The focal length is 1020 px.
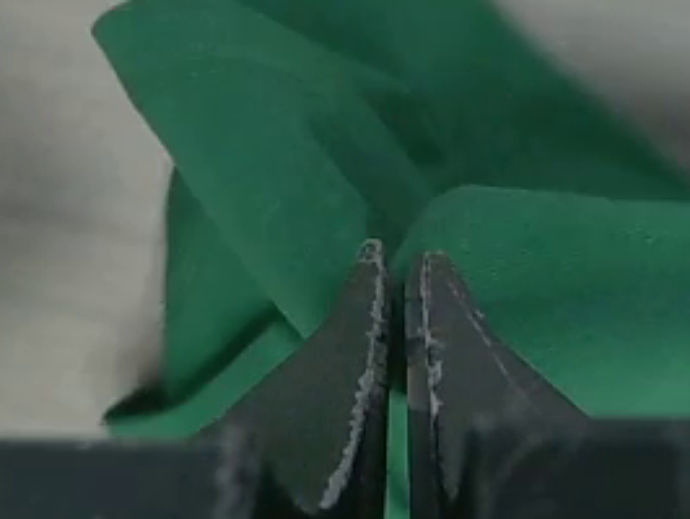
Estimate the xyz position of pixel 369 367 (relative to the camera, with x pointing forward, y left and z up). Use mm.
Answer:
(100, -3, -10)

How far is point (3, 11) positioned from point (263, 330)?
4.70 inches

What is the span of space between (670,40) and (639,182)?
44 mm

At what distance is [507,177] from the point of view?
0.971 feet

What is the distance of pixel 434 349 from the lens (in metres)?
0.10

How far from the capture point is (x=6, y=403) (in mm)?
336

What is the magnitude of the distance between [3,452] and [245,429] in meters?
0.05

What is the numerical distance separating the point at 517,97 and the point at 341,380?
212mm

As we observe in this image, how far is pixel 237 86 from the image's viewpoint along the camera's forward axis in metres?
0.21

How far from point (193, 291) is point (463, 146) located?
90 millimetres

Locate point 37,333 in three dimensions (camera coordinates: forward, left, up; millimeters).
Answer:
(329, 94, -22)

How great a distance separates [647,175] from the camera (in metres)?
0.30

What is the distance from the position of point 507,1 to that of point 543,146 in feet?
0.15

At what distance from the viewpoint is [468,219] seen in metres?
0.20

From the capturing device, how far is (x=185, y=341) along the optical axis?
314 millimetres

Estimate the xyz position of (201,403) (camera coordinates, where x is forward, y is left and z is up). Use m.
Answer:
(0.316, 0.042, -0.042)

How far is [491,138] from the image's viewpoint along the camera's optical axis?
29.4 centimetres

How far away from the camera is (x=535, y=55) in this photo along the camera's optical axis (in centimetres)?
29.5
